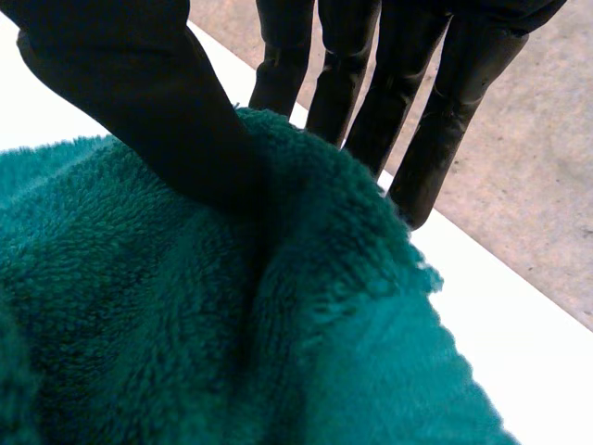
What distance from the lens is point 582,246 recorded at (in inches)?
20.19

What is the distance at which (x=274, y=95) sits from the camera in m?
0.145

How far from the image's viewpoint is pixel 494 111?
1.718ft

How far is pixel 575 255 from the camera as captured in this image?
51.9cm

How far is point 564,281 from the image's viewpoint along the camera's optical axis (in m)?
0.533

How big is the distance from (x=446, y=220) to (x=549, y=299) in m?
0.194

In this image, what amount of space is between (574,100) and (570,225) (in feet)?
0.562

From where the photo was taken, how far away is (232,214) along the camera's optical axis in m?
0.083

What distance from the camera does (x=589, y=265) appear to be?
51.4 centimetres

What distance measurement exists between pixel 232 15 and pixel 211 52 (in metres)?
0.095

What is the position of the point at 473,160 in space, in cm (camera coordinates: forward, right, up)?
(55.1, 27.4, 8.9)

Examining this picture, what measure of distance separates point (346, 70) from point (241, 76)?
53.2cm

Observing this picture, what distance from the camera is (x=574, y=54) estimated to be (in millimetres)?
467

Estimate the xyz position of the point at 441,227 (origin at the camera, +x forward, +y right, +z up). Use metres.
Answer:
(0.540, 0.220, -0.012)

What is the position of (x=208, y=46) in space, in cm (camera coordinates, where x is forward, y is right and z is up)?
(66.0, -15.3, 31.4)

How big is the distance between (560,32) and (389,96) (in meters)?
0.499

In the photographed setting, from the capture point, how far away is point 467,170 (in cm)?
55.8

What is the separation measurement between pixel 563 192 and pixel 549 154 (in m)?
0.057
